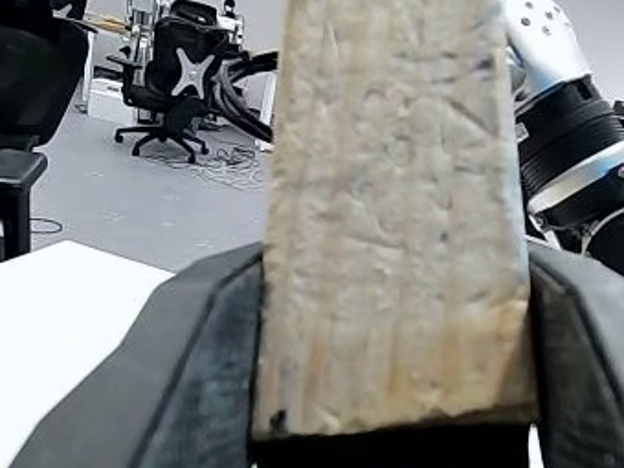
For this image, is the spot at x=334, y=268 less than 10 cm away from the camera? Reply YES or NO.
YES
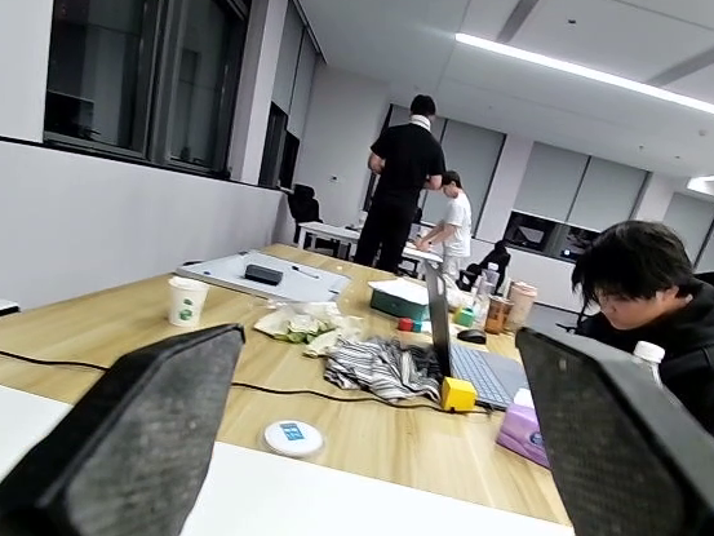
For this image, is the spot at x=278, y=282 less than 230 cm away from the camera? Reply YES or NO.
YES
